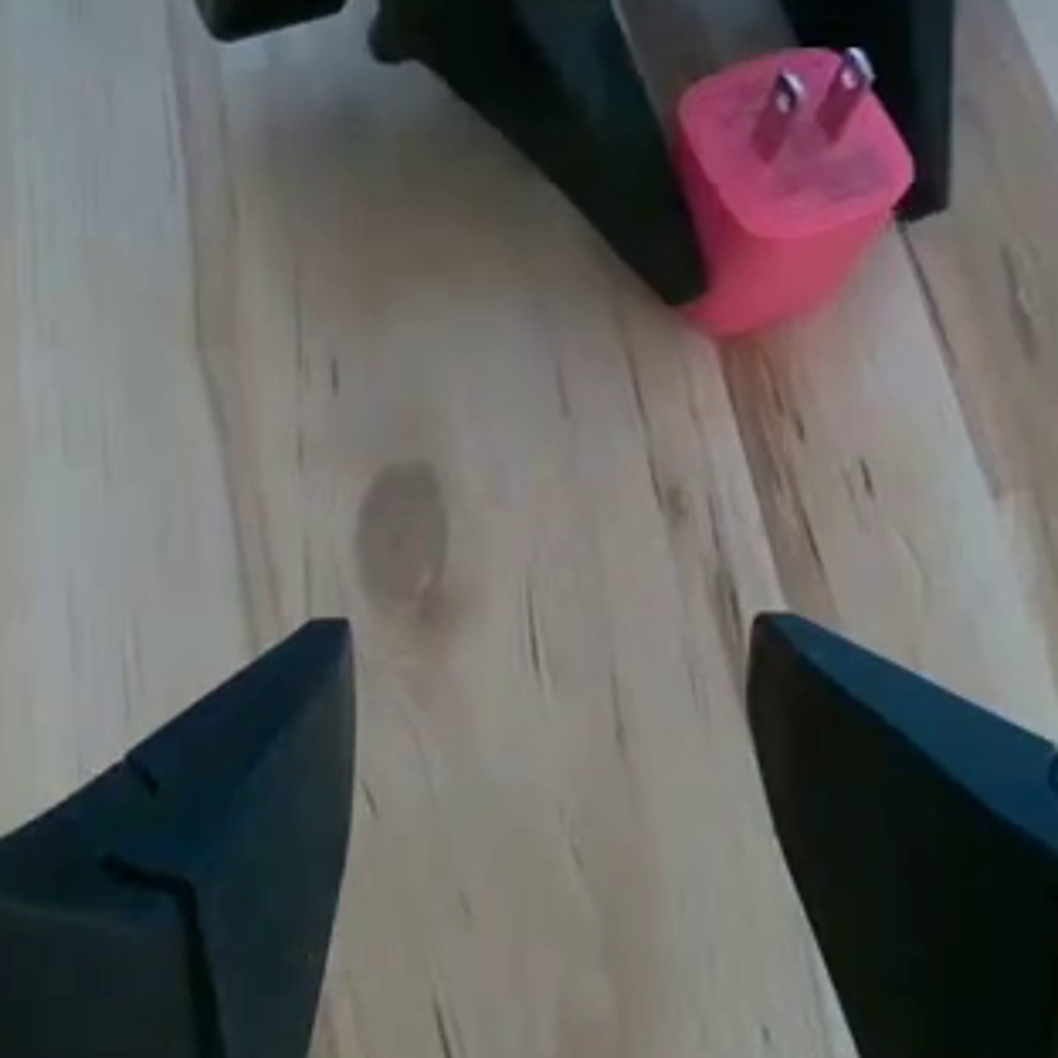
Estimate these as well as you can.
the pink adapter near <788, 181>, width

roughly 1.5 inches

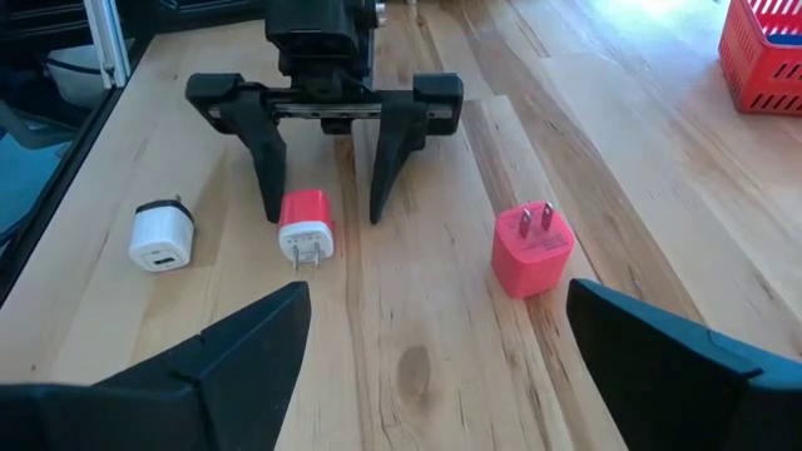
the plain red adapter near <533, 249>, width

roughly 1.8 inches

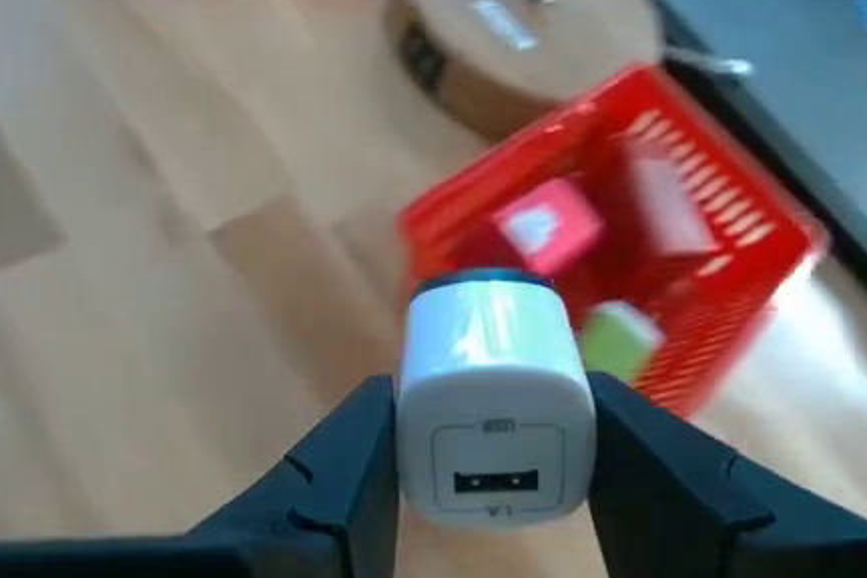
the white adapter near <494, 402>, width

roughly 1.1 inches

